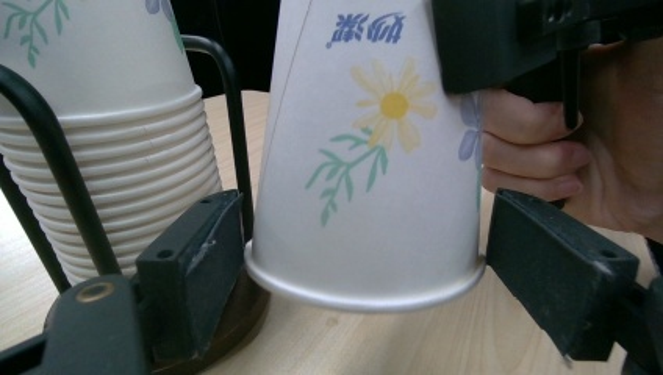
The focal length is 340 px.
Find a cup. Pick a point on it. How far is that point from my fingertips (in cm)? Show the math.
Where the fingertips would meet: pixel (360, 210), depth ~ 11.4 cm
Cup: pixel (365, 244), depth ~ 7.9 cm
Ahead = object depth - fingertip depth = 7.9 - 11.4 = -3.5 cm
Right of the fingertips ~ -0.2 cm
Down from the fingertips ~ 0.6 cm
Distance = sqrt(ahead**2 + right**2 + down**2) = sqrt((-3.5)**2 + (-0.2)**2 + 0.6**2) = 3.6 cm
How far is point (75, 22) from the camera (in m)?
0.098
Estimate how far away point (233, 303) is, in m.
0.168
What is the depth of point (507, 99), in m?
0.150
